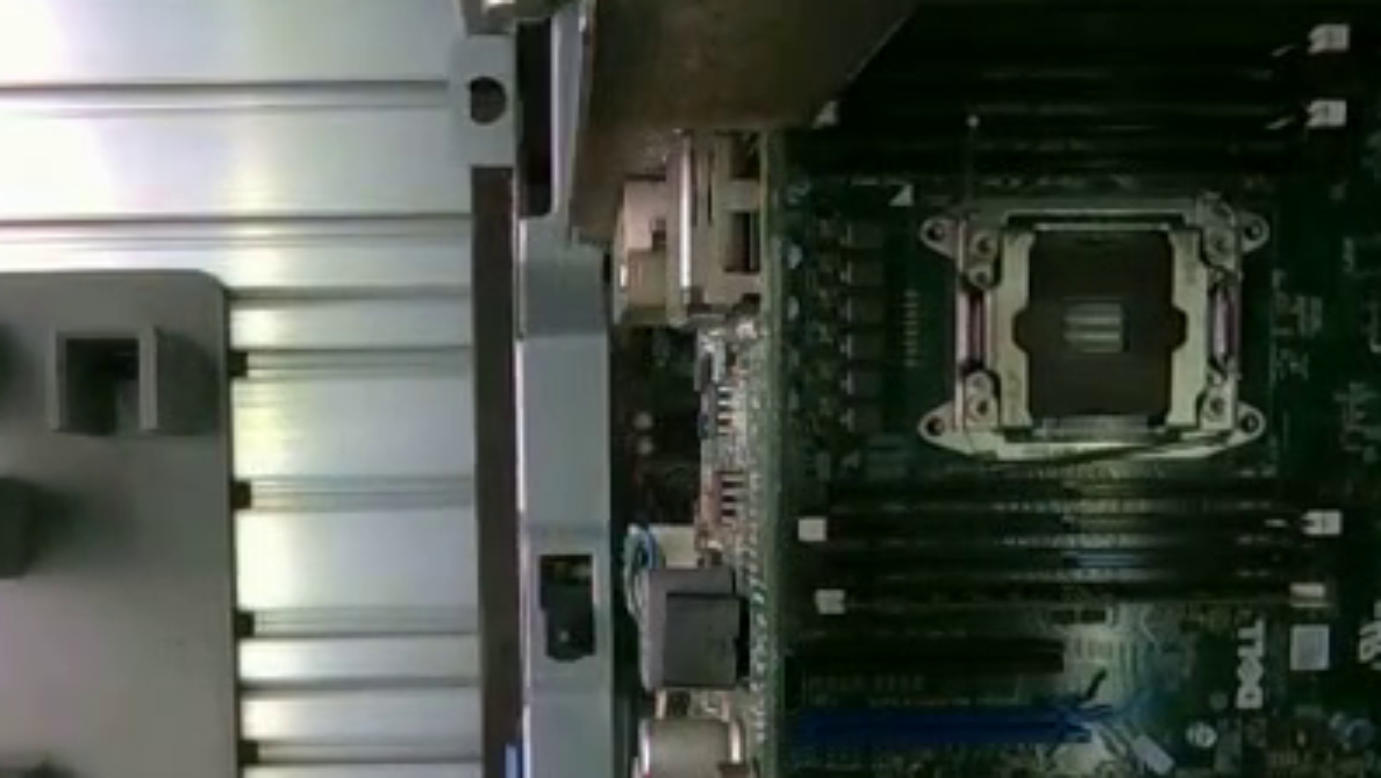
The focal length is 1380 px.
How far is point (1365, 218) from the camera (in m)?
0.400
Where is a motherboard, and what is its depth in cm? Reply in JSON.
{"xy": [1135, 420], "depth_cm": 40.1}
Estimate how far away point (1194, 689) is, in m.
0.410
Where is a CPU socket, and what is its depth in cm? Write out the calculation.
Pixel: (1096, 312)
Edges: (958, 331), (1237, 325)
Span in pixels = sqrt((1237 - 958)**2 + (331 - 325)**2) = 279 px
Physical span ~ 8.2 cm
Distance from the camera = focal length * physical span / span in pixels = 1380 * 8.2 / 279 = 40.6 cm
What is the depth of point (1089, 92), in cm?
39.4
